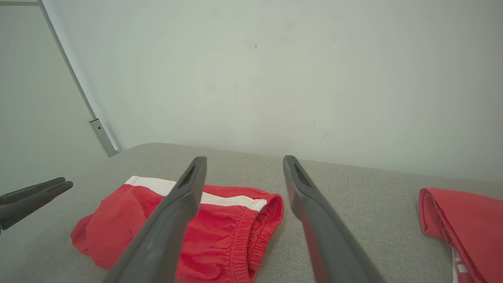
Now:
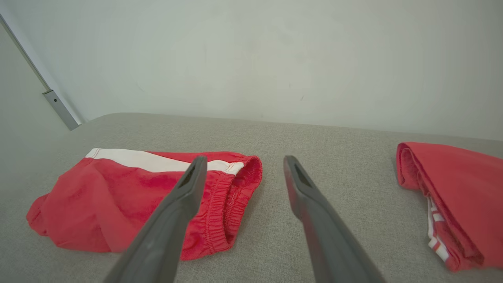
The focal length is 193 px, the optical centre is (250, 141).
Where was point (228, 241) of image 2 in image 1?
[250, 276]
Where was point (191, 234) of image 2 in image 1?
[216, 265]
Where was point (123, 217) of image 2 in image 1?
hidden
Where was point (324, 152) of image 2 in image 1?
[344, 193]
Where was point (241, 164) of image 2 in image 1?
[264, 201]
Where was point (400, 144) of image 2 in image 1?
[422, 190]
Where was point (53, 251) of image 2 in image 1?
[89, 269]
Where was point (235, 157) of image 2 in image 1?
[258, 194]
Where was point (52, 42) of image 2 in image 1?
[104, 79]
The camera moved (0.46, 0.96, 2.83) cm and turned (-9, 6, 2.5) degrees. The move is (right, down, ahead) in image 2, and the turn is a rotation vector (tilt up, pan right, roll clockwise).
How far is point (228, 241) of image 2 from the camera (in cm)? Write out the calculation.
Same point in image 1: (250, 276)
Lens distortion: small
With the camera's turn undone = (250, 276) rotated by (9, -6, -2.5) degrees = (235, 236)
Disparity in x = 235 - 228 = 7 px, too small to triangulate
Depth by eye ≈ 18.9 cm
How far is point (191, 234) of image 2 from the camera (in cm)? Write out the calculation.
Same point in image 1: (216, 265)
Lens distortion: small
With the camera's turn undone = (216, 265) rotated by (9, -6, -2.5) degrees = (203, 230)
Disparity in x = 203 - 191 = 12 px
Pixels from centre = 203 - 250 = -47 px
Depth = (focal length · move right - pixels from centre · move ahead) / disparity = (193 · 0.46 - (-47) · 2.83) / 12 = (88.78 - (-133.01)) / 12 = 221.79 / 12 = 18.5 cm
